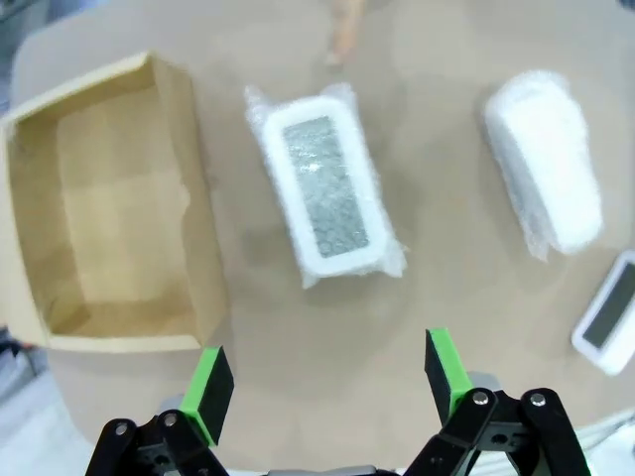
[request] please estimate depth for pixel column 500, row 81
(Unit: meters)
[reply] ~0.309 meters
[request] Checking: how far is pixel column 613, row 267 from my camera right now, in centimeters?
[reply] ~33.9 centimeters
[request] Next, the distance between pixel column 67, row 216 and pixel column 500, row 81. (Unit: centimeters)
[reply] ~49.2 centimeters
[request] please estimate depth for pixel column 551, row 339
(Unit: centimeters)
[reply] ~35.9 centimeters
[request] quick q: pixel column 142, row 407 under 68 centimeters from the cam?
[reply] Yes
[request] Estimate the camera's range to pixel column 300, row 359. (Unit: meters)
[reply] ~0.369 meters
